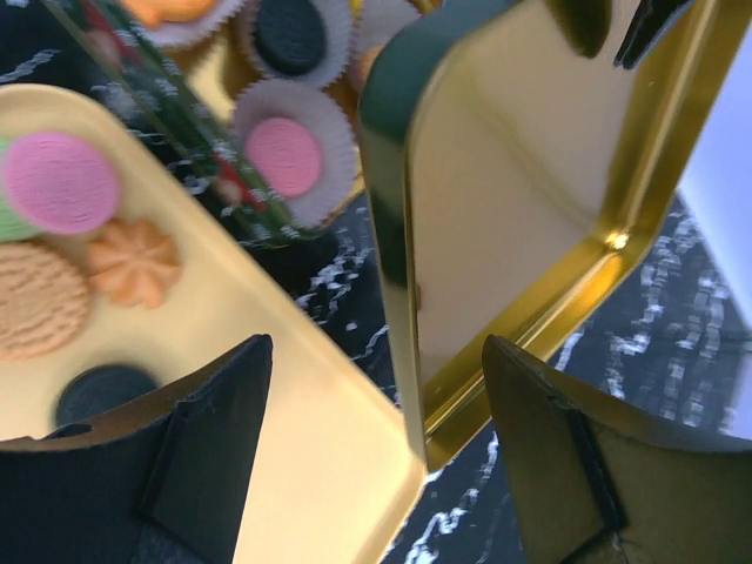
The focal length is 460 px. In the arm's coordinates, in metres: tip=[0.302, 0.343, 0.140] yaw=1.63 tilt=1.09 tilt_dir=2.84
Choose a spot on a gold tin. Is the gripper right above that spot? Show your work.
Gold tin: pixel (525, 159)
Going straight down, the gripper lands at: (251, 343)
Offset right in the picture ≈ 0.042 m
Offset up in the picture ≈ 0.062 m
Picture right, in the arm's axes = (cos(yaw), sin(yaw)) = (cos(1.63), sin(1.63)) = (-0.059, 0.998)
Picture up, in the arm's axes = (-sin(yaw), cos(yaw)) = (-0.998, -0.059)
Move = offset right · picture right + offset up · picture up = 0.042 · (-0.059, 0.998) + 0.062 · (-0.998, -0.059) = (-0.064, 0.038) m
Target = tip + move = (0.302, 0.343) + (-0.064, 0.038) = (0.238, 0.381) m
Distance to move = √((-0.064)² + 0.038²) = 0.074 m
Lined up (within 0.02 m)? 0.074 ≥ 0.02, so no
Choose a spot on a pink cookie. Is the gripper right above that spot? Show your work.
Pink cookie: pixel (61, 185)
Going straight down, the gripper lands at: (251, 343)
Offset right in the picture ≈ -0.091 m
Offset up in the picture ≈ 0.069 m
Picture right, in the arm's axes = (cos(yaw), sin(yaw)) = (cos(1.63), sin(1.63)) = (-0.059, 0.998)
Picture up, in the arm's axes = (-sin(yaw), cos(yaw)) = (-0.998, -0.059)
Move = offset right · picture right + offset up · picture up = -0.091 · (-0.059, 0.998) + 0.069 · (-0.998, -0.059) = (-0.063, -0.095) m
Target = tip + move = (0.302, 0.343) + (-0.063, -0.095) = (0.239, 0.248) m
Distance to move = √((-0.063)² + (-0.095)²) = 0.114 m
Lined up (within 0.02 m)? 0.114 ≥ 0.02, so no
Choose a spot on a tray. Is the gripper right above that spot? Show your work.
Tray: pixel (335, 464)
Going straight down, the gripper lands at: (251, 343)
Offset right in the picture ≈ 0.053 m
Offset up in the picture ≈ -0.074 m
Picture right, in the arm's axes = (cos(yaw), sin(yaw)) = (cos(1.63), sin(1.63)) = (-0.059, 0.998)
Picture up, in the arm's axes = (-sin(yaw), cos(yaw)) = (-0.998, -0.059)
Move = offset right · picture right + offset up · picture up = 0.053 · (-0.059, 0.998) + (-0.074) · (-0.998, -0.059) = (0.071, 0.057) m
Target = tip + move = (0.302, 0.343) + (0.071, 0.057) = (0.373, 0.400) m
Distance to move = √(0.071² + 0.057²) = 0.091 m
Lined up (within 0.02 m)? 0.091 ≥ 0.02, so no
